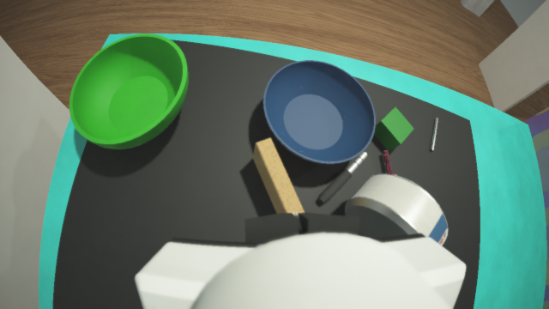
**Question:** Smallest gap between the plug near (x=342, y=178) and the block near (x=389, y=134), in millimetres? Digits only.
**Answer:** 29

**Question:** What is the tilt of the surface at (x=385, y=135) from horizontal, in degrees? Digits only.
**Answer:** 90

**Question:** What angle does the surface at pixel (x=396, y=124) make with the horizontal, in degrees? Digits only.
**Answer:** 0

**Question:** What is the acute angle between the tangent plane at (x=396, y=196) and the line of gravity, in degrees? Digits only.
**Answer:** 51

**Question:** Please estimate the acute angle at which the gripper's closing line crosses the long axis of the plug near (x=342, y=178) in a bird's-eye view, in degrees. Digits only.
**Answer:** 43

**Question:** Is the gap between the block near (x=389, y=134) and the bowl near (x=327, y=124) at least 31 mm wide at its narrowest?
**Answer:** No

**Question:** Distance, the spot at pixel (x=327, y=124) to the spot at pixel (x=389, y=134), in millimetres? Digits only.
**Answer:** 65

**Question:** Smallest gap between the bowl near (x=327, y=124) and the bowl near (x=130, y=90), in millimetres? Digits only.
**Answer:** 66

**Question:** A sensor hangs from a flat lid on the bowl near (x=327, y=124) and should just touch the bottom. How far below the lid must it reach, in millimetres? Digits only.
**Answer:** 28

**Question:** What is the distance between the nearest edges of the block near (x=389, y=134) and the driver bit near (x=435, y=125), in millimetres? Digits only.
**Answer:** 43

